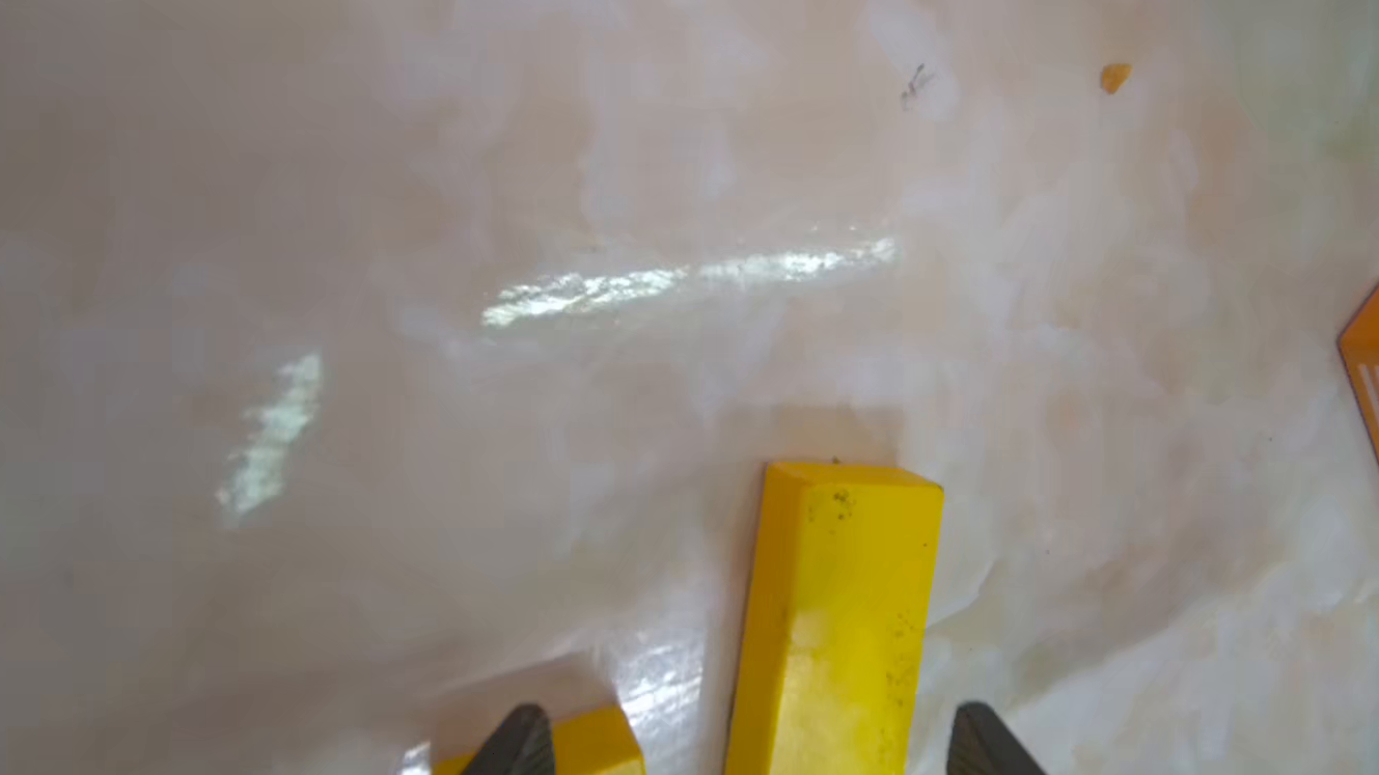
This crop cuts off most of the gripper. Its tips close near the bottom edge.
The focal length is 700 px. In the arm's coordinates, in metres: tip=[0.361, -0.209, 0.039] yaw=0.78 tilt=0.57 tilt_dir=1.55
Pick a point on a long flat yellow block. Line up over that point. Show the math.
Long flat yellow block: pixel (823, 699)
Going straight down, the gripper lands at: (691, 639)
Gap right in the picture ≈ 0.018 m
Gap up in the picture ≈ -0.007 m
Picture right, in the arm's axes = (cos(yaw), sin(yaw)) = (cos(0.78), sin(0.78)) = (0.711, 0.703)
Picture up, in the arm's axes = (-sin(yaw), cos(yaw)) = (-0.703, 0.711)
Move = gap right × picture right + gap up × picture up = 0.018 × (0.711, 0.703) + (-0.007) × (-0.703, 0.711) = (0.018, 0.008) m
Target = tip + move = (0.361, -0.209) + (0.018, 0.008) = (0.379, -0.201) m
Length of the move = √(0.018² + 0.008²) = 0.01970 m
Lined up to begin with (within 0.02 m)? 0.01970 < 0.02, so yes
